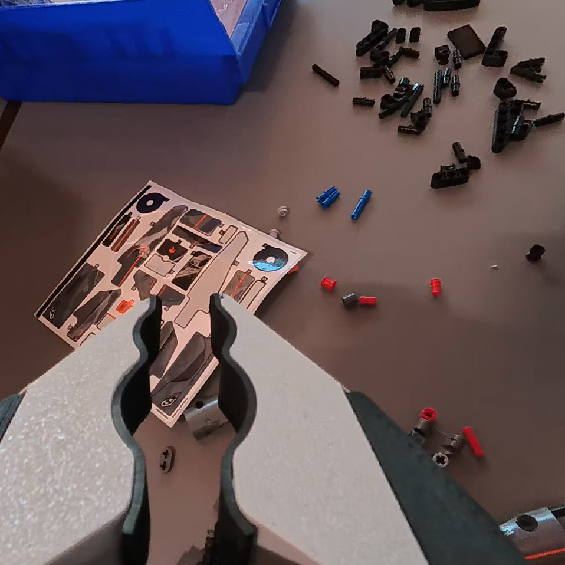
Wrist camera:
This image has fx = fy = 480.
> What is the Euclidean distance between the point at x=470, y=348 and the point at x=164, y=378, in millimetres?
It's about 188 millimetres.
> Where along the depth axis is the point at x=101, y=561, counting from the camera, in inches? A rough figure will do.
The camera is 2 inches from the point at x=101, y=561.
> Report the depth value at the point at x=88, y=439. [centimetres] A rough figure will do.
Close to 8 centimetres.
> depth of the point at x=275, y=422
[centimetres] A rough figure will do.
Roughly 9 centimetres from the viewpoint.
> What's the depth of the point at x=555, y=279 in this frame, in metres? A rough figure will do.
0.32 metres.
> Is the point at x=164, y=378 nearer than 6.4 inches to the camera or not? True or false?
false
